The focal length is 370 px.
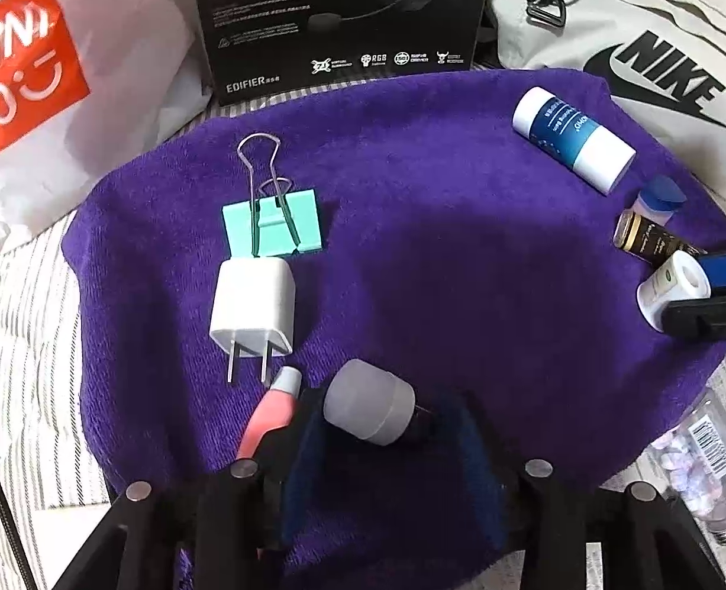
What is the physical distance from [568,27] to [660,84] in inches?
3.34

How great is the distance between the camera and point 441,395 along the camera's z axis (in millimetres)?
122

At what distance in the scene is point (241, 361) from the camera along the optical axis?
132 mm

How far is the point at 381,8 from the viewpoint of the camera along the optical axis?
0.643 ft

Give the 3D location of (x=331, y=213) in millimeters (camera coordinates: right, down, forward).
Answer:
(-15, -38, 167)

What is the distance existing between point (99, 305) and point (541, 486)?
6.12 inches

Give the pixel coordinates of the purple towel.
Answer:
[426,251]

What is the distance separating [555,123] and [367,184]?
117mm

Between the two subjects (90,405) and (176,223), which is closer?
(90,405)

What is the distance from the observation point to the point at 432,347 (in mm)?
134

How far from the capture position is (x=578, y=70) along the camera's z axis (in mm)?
209

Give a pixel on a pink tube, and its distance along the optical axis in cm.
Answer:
(270, 418), 10.7 cm

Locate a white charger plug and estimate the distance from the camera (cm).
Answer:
[255,310], 11.5 cm

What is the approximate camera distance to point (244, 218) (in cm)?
14.6

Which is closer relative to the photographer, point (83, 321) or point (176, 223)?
point (83, 321)

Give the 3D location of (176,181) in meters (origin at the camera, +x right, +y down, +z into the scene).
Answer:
(-0.094, -0.057, 0.159)

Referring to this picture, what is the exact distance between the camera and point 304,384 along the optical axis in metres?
0.13

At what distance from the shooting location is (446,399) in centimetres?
11.6

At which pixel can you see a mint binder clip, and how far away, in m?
[273, 225], 0.150 m

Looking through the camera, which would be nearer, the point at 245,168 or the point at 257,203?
the point at 257,203

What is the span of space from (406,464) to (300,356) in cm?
5.5
